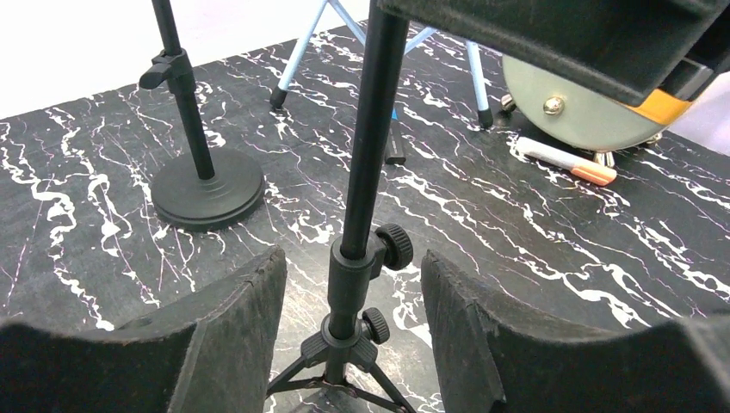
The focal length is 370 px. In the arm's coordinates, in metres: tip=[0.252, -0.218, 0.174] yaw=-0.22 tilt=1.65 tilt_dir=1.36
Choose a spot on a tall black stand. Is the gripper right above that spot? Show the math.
Tall black stand: at (206, 197)
Going straight down, the gripper lands at: (352, 254)
Error right in the image ~ -0.132 m
Error up in the image ~ 0.167 m
Image right, in the arm's axes = (cos(yaw), sin(yaw)) = (cos(-0.22), sin(-0.22)) = (0.976, -0.218)
Image up, in the arm's axes = (-sin(yaw), cos(yaw)) = (0.218, 0.976)
Move = error right * image right + error up * image up = -0.132 * (0.976, -0.218) + 0.167 * (0.218, 0.976) = (-0.092, 0.192) m
Target = tip + move = (0.252, -0.218) + (-0.092, 0.192) = (0.160, -0.026) m
Distance to move = sqrt((-0.092)**2 + 0.192**2) = 0.213 m
Lined up (within 0.02 m)? 0.213 >= 0.02, so no
